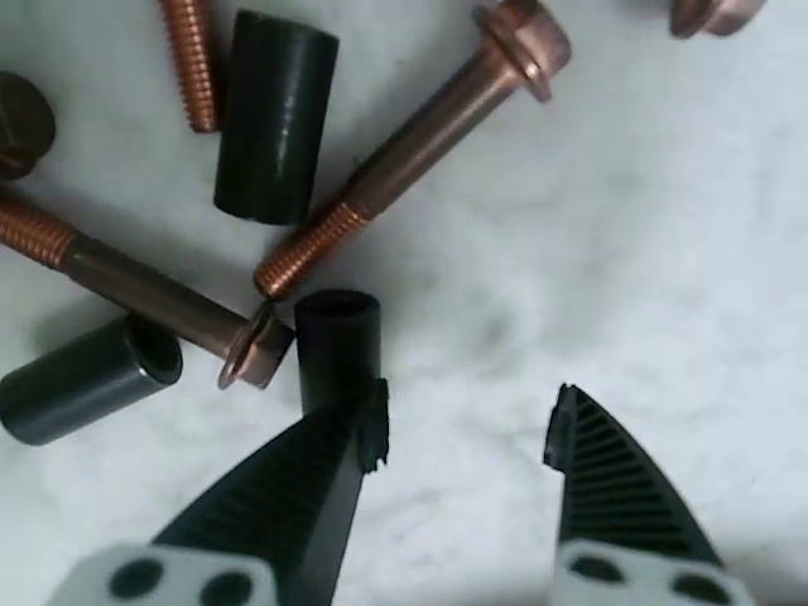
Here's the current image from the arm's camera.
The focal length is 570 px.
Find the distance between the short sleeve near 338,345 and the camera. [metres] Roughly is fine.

0.11 metres

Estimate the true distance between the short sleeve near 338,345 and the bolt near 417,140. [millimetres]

42 millimetres

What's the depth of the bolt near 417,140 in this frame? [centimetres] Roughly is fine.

10 centimetres

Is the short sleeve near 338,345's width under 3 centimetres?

yes

